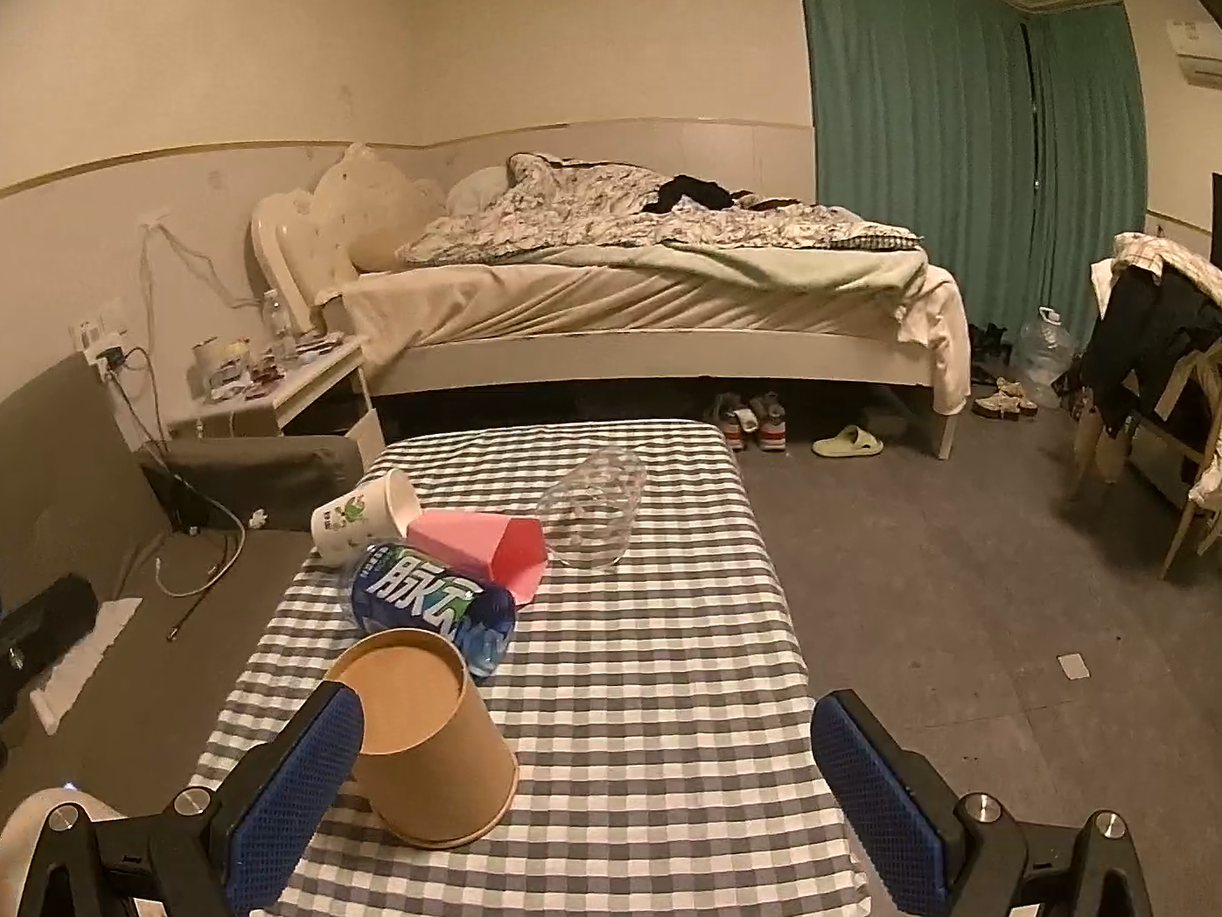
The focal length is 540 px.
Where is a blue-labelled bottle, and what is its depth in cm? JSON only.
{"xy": [397, 587], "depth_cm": 31.2}
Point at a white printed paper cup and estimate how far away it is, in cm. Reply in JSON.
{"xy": [373, 512], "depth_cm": 39.2}
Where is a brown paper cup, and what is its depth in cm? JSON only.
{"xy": [436, 769], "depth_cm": 21.2}
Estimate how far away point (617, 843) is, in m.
0.237
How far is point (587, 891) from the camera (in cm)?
21.6
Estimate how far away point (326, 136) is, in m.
1.456
